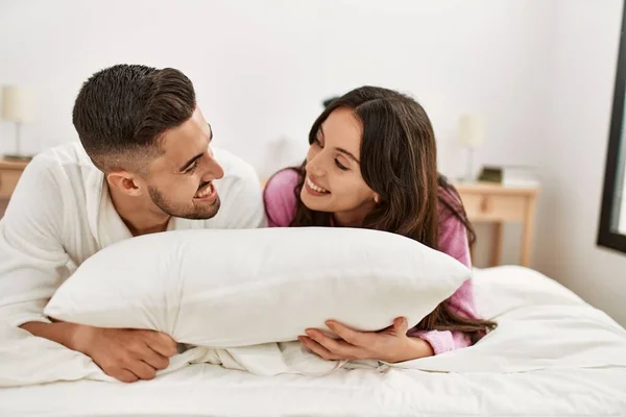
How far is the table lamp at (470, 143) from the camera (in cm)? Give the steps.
Edge pixels: (470, 113), (470, 181)
Actual span ≈ 32.8 cm
Span in pixels = 181 − 113 = 68 px
Focal length ≈ 540 px
Distance = focal length × actual span ÷ span in pixels = 540 × 32.8 ÷ 68 = 260.5 cm
